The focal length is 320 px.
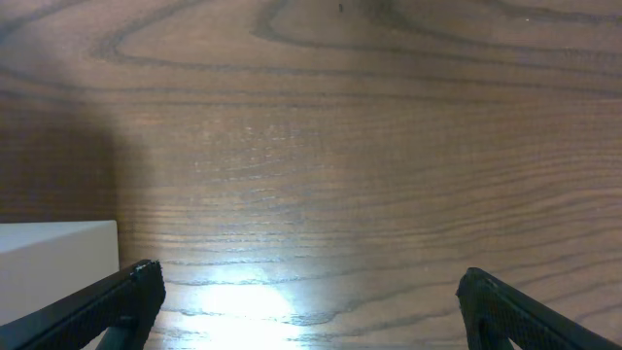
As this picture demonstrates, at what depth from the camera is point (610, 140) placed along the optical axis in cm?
23.7

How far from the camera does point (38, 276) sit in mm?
186

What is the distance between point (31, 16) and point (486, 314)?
378mm

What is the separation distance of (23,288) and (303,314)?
184 mm

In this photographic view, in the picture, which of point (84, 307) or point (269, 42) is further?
point (269, 42)

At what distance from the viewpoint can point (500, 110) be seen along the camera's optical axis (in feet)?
0.795

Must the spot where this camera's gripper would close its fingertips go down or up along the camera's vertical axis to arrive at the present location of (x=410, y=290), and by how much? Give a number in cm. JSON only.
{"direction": "down", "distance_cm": 5.8}

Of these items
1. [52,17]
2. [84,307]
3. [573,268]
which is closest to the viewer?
[84,307]

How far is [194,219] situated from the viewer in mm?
262

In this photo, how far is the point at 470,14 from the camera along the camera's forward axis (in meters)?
0.242

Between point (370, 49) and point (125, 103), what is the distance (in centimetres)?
20.7

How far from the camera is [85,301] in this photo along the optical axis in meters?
0.070

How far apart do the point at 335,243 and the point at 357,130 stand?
9.2 cm

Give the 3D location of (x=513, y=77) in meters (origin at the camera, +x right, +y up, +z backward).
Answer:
(0.158, 0.074, -0.241)

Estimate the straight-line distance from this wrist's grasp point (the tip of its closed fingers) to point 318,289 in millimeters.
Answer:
172

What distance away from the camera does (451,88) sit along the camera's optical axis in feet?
0.802

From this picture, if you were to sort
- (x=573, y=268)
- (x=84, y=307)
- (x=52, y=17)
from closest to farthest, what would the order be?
(x=84, y=307) < (x=573, y=268) < (x=52, y=17)

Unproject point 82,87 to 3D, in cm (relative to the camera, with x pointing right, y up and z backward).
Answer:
(-19.2, 7.4, -26.5)

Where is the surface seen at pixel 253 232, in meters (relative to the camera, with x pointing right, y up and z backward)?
(-0.045, -0.048, -0.258)

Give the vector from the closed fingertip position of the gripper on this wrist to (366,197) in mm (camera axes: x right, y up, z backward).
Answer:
(47, 16, -156)

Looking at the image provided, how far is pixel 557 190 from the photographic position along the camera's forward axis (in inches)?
9.47

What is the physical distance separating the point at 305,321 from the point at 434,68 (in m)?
0.227

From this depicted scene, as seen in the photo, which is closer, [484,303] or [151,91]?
[484,303]

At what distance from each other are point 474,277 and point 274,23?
0.770 ft

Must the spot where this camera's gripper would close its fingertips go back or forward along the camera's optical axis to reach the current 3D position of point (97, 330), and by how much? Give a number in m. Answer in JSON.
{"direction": "back", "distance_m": 0.027}

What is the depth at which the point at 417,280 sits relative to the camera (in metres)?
0.250
